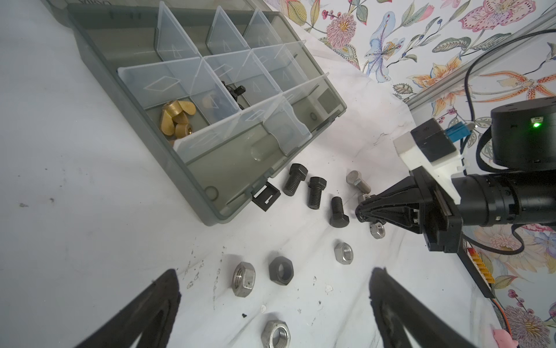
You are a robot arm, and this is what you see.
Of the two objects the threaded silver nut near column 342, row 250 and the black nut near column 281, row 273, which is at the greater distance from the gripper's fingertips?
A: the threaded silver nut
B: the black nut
A

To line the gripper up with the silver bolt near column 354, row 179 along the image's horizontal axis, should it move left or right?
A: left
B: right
B

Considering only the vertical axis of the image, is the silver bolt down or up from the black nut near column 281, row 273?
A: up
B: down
A

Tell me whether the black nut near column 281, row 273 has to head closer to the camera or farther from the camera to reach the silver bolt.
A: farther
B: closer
A

